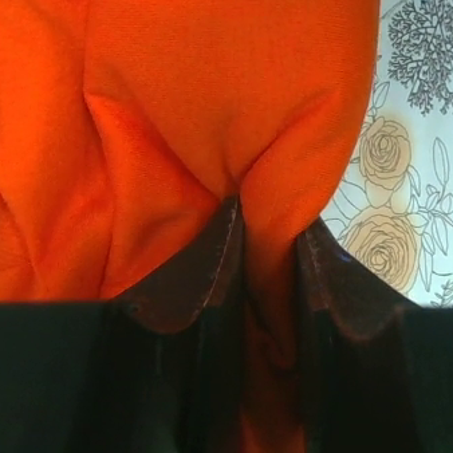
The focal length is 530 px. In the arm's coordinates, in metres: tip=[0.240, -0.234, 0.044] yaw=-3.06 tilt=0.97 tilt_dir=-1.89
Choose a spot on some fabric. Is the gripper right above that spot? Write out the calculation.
Fabric: at (117, 30)
Spot straight below the gripper: (228, 202)
Offset right in the picture ≈ -0.043 m
Offset up in the picture ≈ 0.047 m
Picture right, in the arm's axes = (cos(yaw), sin(yaw)) = (cos(-3.06), sin(-3.06)) = (-0.997, -0.082)
Picture up, in the arm's axes = (-sin(yaw), cos(yaw)) = (0.082, -0.997)
Move = offset right × picture right + offset up × picture up = -0.043 × (-0.997, -0.082) + 0.047 × (0.082, -0.997) = (0.047, -0.043) m
Goal = tip + move = (0.240, -0.234) + (0.047, -0.043) = (0.287, -0.277) m
Length of the move = √(0.047² + (-0.043)²) = 0.064 m
Lined up (within 0.02 m)? 0.064 ≥ 0.02, so no
